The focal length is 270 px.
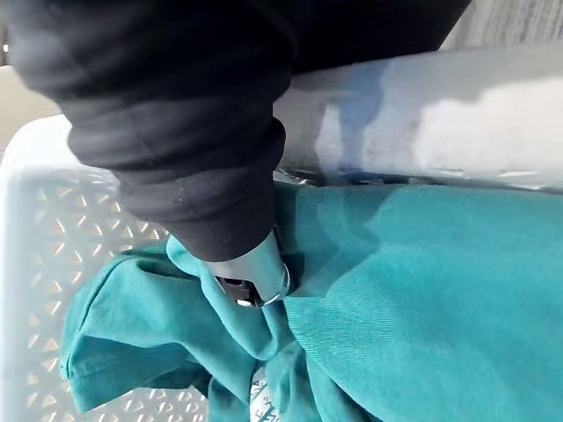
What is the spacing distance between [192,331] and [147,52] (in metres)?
0.109

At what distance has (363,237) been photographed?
0.244 ft

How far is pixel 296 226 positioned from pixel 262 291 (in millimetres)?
23

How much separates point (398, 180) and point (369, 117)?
0.063ft

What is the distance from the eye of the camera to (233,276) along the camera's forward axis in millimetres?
72

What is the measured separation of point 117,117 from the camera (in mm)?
43

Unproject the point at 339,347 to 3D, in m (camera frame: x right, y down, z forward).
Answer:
(0.023, 0.045, 0.093)

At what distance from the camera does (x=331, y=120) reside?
0.071 m

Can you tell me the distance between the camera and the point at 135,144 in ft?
0.148

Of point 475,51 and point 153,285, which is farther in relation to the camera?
point 153,285

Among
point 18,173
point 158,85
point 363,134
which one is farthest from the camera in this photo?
point 18,173

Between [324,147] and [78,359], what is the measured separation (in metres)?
0.138

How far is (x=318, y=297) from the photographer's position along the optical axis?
0.310 ft

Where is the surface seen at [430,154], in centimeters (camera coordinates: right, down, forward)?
(3.7, -1.5, 6.2)

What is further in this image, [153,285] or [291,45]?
[153,285]

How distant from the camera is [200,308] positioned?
119mm

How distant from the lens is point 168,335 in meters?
0.112

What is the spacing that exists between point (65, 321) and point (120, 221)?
0.054 metres

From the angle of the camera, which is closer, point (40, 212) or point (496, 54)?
point (496, 54)

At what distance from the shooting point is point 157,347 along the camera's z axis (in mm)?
131

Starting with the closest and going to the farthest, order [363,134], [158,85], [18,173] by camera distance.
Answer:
[158,85] < [363,134] < [18,173]

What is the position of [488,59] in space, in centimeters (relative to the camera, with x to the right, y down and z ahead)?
(4.1, -3.1, 4.9)

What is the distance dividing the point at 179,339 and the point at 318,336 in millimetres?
63
